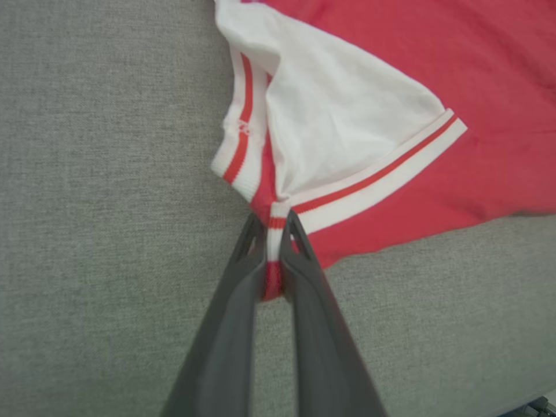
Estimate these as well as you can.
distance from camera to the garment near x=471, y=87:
20 cm
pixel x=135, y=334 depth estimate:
11 cm
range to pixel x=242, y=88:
14 cm
